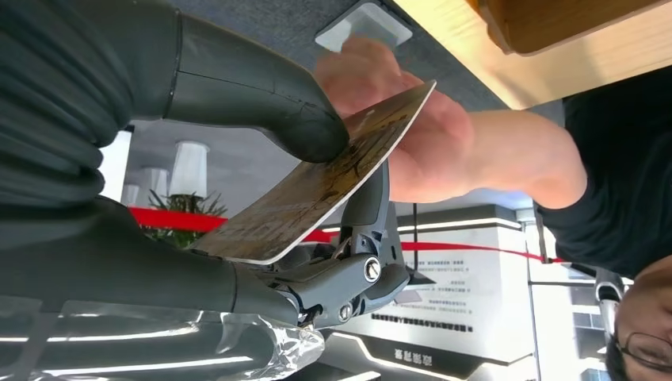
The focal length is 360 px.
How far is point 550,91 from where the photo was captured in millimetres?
450

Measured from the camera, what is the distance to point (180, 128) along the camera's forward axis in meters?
2.612

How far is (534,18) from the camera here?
15.5 centimetres

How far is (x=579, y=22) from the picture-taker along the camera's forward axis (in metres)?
0.142

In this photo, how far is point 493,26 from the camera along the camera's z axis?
0.154 m

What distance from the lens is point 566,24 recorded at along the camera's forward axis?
14.5cm

